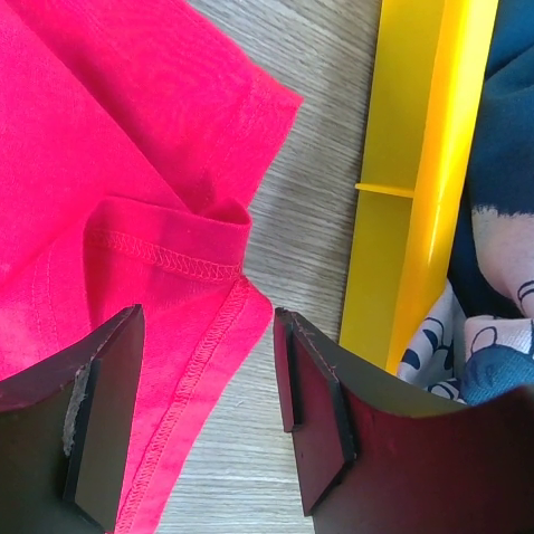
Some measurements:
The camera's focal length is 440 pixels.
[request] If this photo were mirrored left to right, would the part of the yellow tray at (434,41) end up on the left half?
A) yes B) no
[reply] A)
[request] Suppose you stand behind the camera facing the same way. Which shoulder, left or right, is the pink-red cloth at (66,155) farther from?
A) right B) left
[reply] A)
